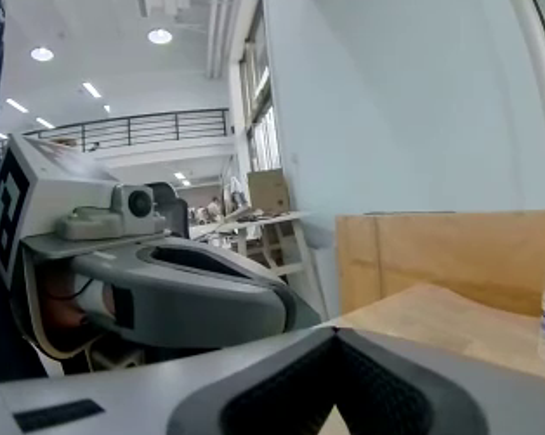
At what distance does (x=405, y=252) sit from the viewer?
3.257 feet

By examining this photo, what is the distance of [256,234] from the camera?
2714 mm

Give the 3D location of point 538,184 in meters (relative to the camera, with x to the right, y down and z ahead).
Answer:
(0.692, -0.084, 0.461)

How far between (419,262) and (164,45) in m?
7.91

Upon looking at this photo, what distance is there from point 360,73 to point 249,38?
18.319 feet

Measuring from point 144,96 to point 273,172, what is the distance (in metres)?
5.56

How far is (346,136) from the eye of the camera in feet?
4.84

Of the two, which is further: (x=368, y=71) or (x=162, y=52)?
(x=162, y=52)

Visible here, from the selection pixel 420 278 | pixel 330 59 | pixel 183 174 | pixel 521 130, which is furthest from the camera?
pixel 183 174

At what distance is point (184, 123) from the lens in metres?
6.49

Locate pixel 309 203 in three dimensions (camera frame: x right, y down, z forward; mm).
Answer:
(308, -117, 2191)

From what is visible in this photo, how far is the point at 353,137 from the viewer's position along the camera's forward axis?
1.40m

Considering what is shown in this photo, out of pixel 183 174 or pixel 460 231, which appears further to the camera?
pixel 183 174

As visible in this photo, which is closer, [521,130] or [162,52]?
[521,130]

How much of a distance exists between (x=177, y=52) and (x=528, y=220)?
7.91 meters

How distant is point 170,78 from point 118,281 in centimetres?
764.2

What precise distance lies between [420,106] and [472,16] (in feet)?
1.28

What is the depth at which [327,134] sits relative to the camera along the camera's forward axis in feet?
5.60

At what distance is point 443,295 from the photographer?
28.91 inches

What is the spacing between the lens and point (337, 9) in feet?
4.35

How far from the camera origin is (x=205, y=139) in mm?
6548

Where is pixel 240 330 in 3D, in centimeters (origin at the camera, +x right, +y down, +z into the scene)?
(-1.5, 4.9, 11.2)

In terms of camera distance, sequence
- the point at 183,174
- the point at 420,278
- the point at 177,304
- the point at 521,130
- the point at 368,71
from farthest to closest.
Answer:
the point at 183,174, the point at 368,71, the point at 420,278, the point at 521,130, the point at 177,304
